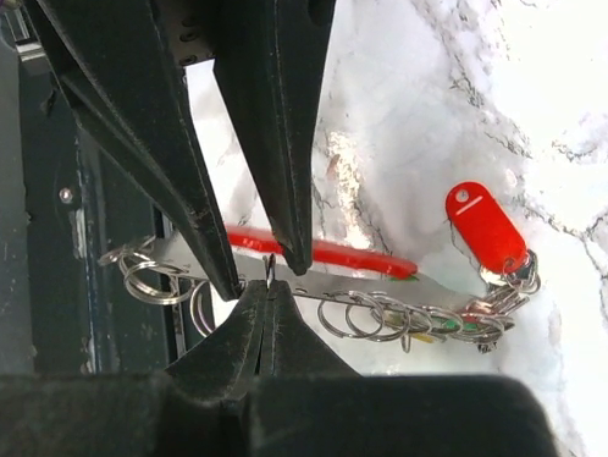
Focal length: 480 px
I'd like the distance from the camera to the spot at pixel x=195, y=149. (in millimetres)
115 mm

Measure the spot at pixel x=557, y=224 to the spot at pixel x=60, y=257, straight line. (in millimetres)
322 mm

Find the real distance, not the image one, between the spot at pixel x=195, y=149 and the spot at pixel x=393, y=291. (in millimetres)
145 mm

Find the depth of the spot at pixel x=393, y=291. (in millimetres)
232 mm

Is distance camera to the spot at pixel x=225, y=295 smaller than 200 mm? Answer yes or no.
Yes

